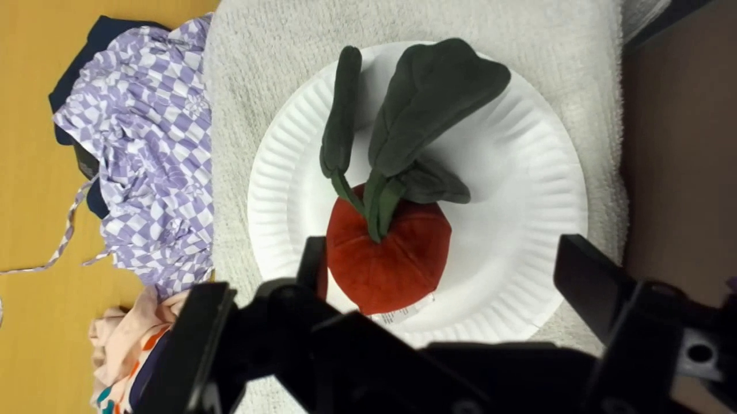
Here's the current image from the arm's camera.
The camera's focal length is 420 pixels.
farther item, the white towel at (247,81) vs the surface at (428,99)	the white towel at (247,81)
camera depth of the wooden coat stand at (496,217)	no wooden coat stand in view
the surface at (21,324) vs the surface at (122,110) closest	the surface at (122,110)
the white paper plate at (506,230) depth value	276 millimetres
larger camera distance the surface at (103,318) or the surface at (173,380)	the surface at (103,318)
